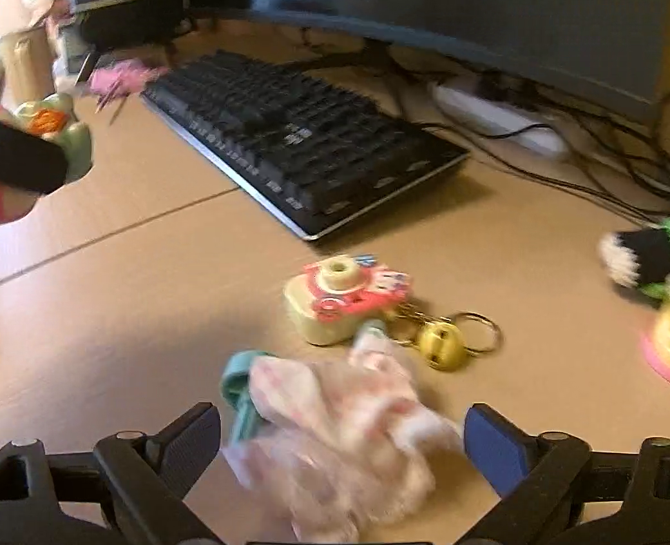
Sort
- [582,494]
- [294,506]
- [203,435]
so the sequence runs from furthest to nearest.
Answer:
[294,506] > [203,435] > [582,494]

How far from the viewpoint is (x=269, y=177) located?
341 mm

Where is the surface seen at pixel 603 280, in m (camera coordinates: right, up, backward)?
(0.169, -0.003, -0.272)

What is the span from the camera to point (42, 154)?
0.458ft

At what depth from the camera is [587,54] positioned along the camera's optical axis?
277mm

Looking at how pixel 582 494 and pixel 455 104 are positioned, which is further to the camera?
pixel 455 104

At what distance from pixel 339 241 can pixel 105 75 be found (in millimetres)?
536

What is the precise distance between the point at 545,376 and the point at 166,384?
0.600ft

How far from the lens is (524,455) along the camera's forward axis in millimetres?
95

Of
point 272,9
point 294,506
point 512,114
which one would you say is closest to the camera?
point 294,506

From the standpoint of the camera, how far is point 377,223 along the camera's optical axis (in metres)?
0.328

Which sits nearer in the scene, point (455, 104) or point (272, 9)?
point (455, 104)

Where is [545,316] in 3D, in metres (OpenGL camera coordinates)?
(0.117, -0.023, -0.249)

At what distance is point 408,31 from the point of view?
0.412 metres

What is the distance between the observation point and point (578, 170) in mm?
396

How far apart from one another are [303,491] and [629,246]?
230 millimetres

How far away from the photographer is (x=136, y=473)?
75mm

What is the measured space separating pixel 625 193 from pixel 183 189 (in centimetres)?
37.6

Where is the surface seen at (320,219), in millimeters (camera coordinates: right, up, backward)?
(-9, 33, -301)

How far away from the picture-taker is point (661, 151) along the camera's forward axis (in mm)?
360

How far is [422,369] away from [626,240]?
0.154 meters

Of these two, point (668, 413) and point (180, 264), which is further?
point (180, 264)

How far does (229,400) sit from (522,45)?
0.319 metres
